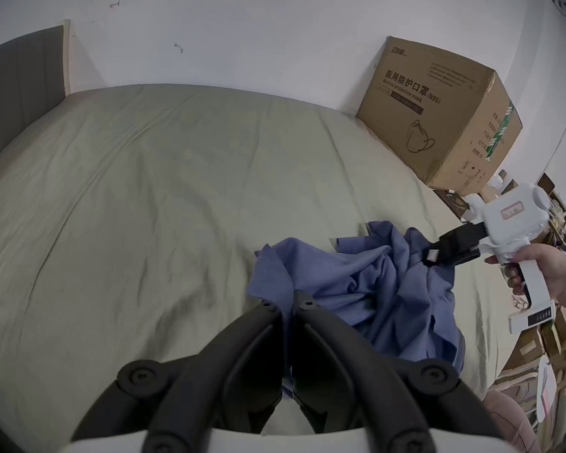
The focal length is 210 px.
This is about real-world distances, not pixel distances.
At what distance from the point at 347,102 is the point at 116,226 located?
110.6cm

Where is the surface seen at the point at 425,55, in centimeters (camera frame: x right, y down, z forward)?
(57.6, -67.0, 49.9)

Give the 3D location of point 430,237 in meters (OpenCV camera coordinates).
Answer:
(0.336, 0.031, 0.397)

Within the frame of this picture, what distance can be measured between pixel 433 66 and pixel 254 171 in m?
0.81

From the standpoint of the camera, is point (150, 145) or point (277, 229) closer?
point (277, 229)

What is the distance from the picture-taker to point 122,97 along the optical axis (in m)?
0.49

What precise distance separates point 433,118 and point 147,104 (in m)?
0.98

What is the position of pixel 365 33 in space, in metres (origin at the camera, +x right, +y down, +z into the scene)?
(0.383, -0.885, 0.623)

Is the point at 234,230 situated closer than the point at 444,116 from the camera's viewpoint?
Yes

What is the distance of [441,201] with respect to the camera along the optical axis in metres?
0.56

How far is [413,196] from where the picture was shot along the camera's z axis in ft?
1.67

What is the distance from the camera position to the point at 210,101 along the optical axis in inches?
22.93

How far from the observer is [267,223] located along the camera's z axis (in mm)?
299

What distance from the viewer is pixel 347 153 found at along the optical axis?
1.824ft

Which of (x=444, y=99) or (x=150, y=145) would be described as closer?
(x=150, y=145)

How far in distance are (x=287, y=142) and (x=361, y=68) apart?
0.73m

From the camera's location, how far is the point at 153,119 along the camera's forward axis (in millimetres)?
422

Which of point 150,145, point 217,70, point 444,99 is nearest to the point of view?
point 150,145

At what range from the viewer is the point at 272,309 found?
92 millimetres

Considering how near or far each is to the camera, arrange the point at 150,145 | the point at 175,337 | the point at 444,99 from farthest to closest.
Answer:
the point at 444,99 → the point at 150,145 → the point at 175,337

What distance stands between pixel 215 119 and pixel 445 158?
0.74 metres

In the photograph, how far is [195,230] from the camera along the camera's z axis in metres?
0.26

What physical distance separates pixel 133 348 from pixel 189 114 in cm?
55.0
